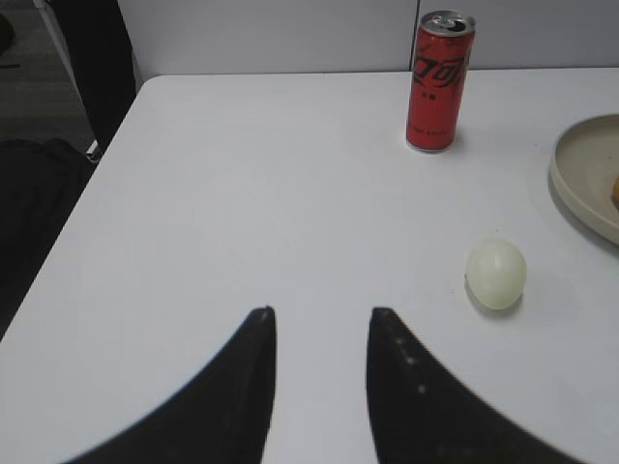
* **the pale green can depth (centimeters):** Not in the image.
* **shallower of the surface at x=504, y=226 and the surface at x=589, y=99:** surface at x=504, y=226
* **the can depth (centimeters):** 47
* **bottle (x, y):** No bottle in this image.
